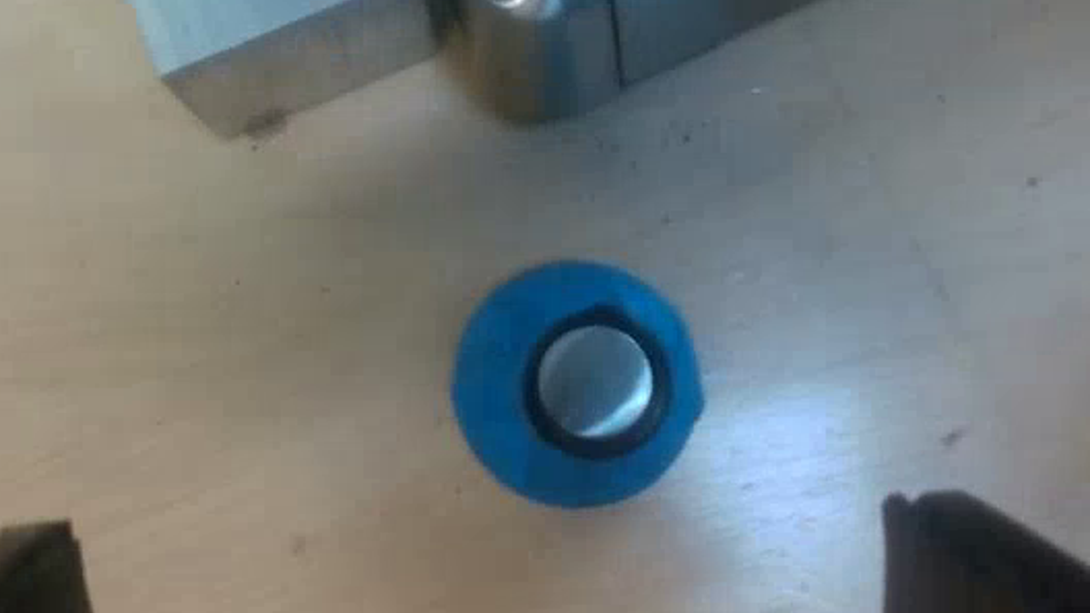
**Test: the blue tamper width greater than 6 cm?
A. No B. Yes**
A

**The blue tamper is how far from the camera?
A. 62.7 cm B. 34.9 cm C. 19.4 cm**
C

